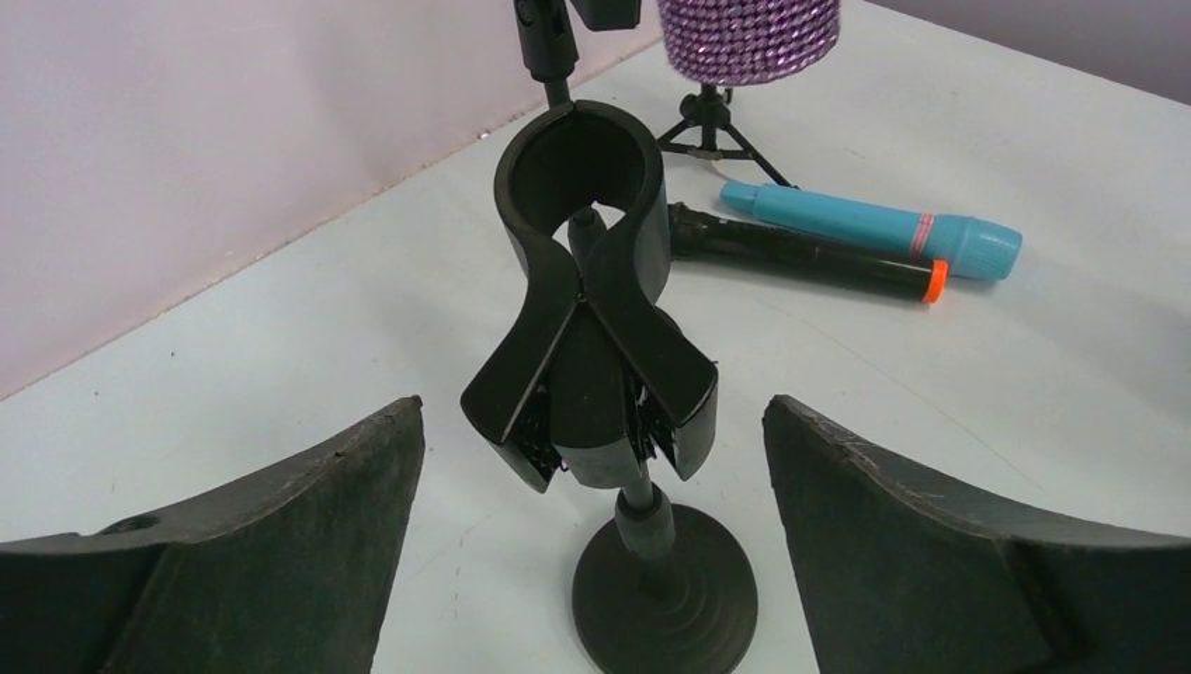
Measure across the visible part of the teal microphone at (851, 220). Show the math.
Physical size ≈ 23.3 cm
Opposite edges: (721, 190), (1015, 258)
Apparent size = √((1015 − 721)² + (258 − 190)²) = 302 px
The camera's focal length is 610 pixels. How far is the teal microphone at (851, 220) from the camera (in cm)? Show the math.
Depth = focal length × physical size / apparent size = 610 × 23.3 / 302 = 47.1 cm
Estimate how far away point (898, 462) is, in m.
0.10
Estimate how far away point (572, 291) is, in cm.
14.4
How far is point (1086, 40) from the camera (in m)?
0.63
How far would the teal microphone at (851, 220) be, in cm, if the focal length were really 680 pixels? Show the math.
Depth = focal length × physical size / apparent size = 680 × 23.3 / 302 = 52.5 cm
